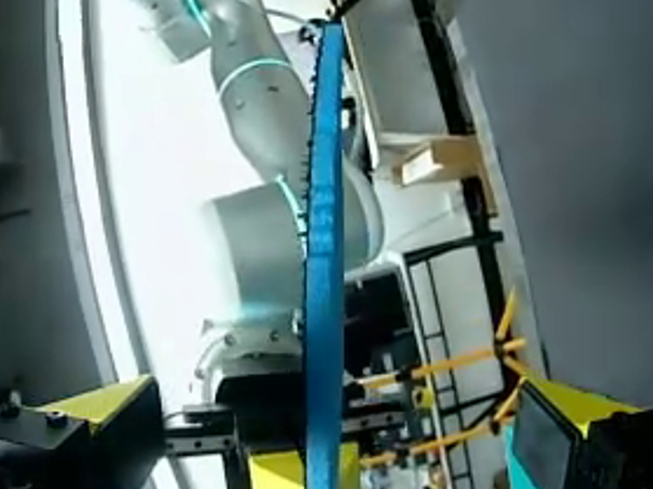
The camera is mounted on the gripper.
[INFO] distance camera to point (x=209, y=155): 315.2 centimetres
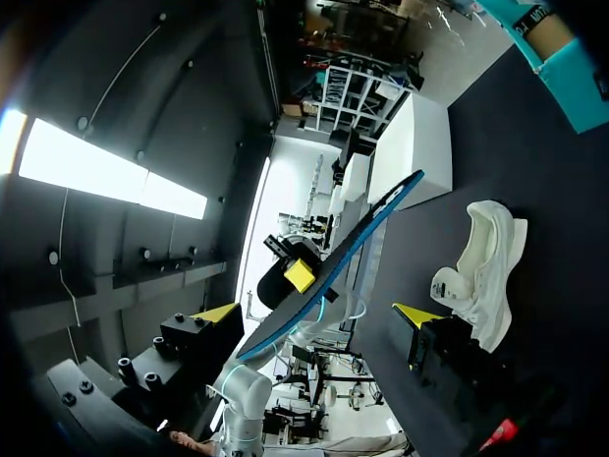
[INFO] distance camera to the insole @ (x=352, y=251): 16.6 centimetres
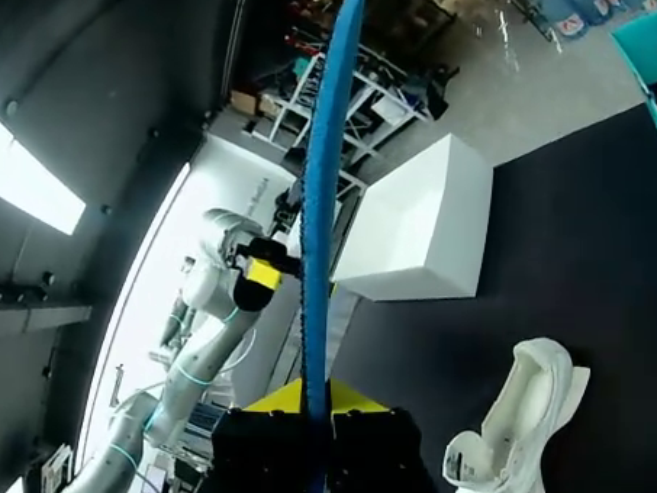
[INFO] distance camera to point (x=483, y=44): 253.7 centimetres
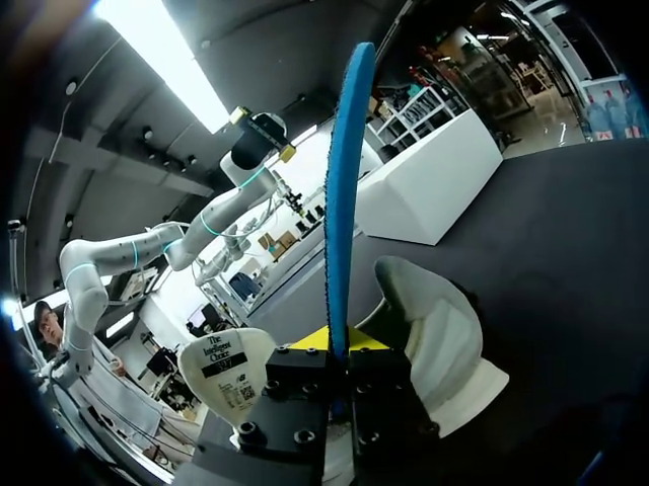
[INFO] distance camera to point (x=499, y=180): 31.5 centimetres
